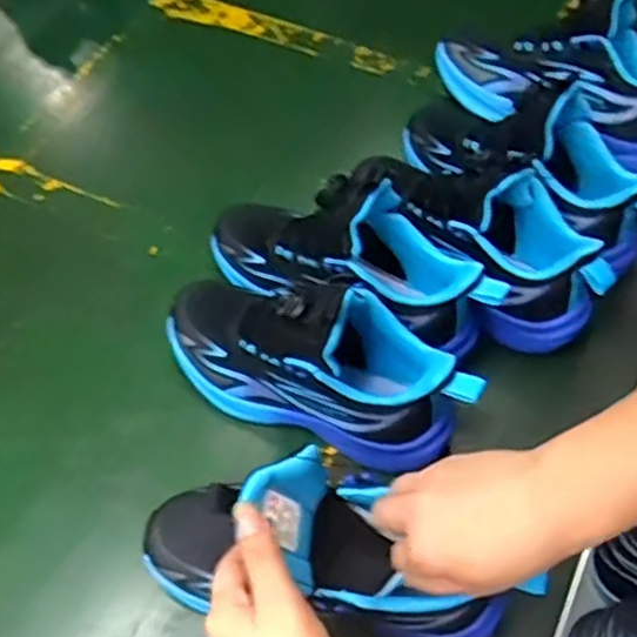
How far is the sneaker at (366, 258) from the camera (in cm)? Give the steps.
Opposite edges: (231, 206), (504, 295)
Real size parallel to the image plane ≈ 21.6 cm
Size in pixels = √((504 - 231)² + (295 - 206)²) = 287 px
Focal length ≈ 760 px
Distance from the camera = focal length · real size / size in pixels = 760 · 21.6 / 287 = 57.2 cm
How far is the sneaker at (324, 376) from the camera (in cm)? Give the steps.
Opposite edges: (179, 293), (475, 402)
Real size parallel to the image plane ≈ 22.0 cm
Size in pixels = √((475 - 179)² + (402 - 293)²) = 315 px
Distance from the camera = focal length · real size / size in pixels = 760 · 22.0 / 315 = 53.1 cm
